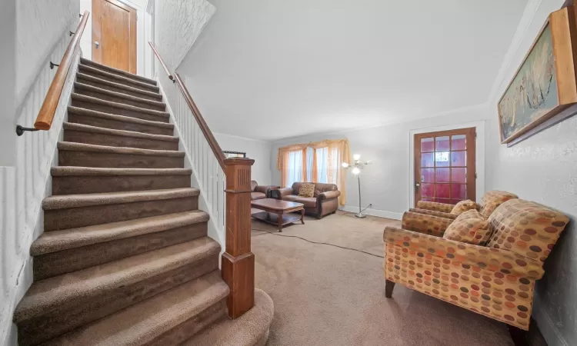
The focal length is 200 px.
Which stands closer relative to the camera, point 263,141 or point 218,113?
point 218,113

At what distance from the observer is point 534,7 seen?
4.64 ft

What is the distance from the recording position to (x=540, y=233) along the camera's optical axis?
1.07 metres

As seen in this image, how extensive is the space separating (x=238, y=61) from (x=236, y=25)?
516 millimetres

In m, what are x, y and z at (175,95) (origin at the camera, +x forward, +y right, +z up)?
(2.43, -1.41, 0.96)

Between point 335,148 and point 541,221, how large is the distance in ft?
14.5

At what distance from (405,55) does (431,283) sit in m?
2.07

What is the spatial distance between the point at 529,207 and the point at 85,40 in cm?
610

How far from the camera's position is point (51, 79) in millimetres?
1330

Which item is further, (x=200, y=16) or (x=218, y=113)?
(x=218, y=113)

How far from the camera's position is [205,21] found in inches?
69.5

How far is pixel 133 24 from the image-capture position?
12.9 feet

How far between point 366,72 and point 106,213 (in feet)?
9.07

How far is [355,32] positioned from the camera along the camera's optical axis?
1.70m

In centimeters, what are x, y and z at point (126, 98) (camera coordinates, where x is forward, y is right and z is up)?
(223, -185, 86)

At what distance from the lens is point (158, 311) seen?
1013mm

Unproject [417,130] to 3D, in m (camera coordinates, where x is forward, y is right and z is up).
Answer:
(4.06, 2.68, 0.89)

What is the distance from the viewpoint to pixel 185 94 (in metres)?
1.90

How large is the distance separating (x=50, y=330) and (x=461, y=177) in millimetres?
5015

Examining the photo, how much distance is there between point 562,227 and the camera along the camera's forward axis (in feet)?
3.34

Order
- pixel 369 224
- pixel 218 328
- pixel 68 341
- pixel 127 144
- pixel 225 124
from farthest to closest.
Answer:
pixel 225 124 → pixel 369 224 → pixel 127 144 → pixel 218 328 → pixel 68 341

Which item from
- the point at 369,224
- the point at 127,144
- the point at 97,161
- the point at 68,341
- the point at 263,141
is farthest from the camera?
the point at 263,141

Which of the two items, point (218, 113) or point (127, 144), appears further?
point (218, 113)
